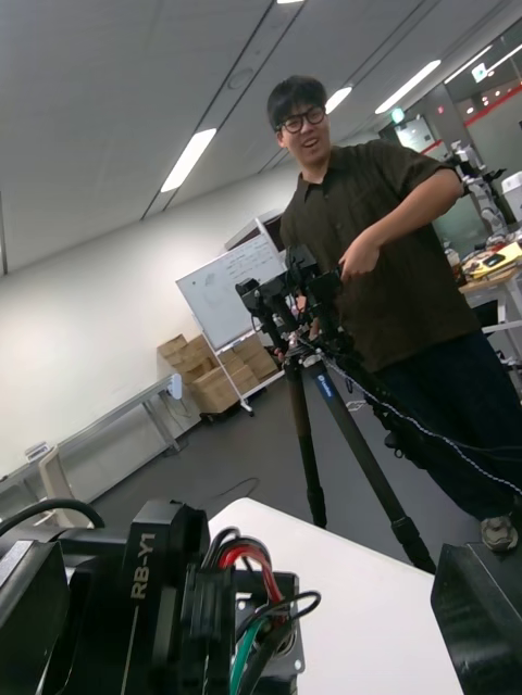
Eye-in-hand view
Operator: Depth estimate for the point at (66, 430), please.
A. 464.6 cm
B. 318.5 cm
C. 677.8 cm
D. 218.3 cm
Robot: A
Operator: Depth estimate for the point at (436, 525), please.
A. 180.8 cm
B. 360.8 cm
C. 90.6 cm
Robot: A
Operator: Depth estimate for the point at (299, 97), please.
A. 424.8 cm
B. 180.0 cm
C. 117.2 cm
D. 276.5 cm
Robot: C
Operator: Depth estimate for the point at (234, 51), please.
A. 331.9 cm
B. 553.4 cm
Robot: A
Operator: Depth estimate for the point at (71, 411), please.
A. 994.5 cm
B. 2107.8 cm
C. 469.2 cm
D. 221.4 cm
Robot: C
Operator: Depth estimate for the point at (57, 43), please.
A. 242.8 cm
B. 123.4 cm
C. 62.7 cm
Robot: A
